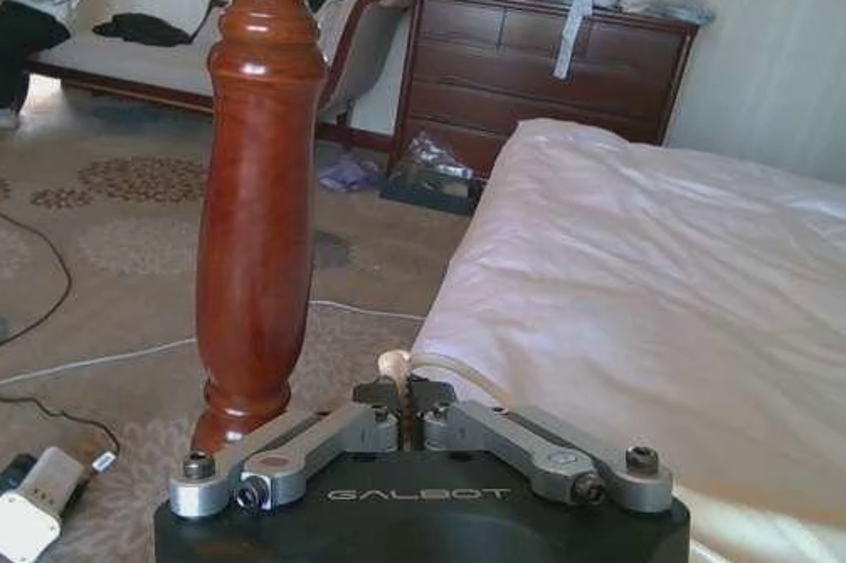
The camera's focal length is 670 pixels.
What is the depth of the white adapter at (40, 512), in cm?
99.9
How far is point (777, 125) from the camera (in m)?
3.09
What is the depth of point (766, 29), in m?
2.98
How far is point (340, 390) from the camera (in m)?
1.53
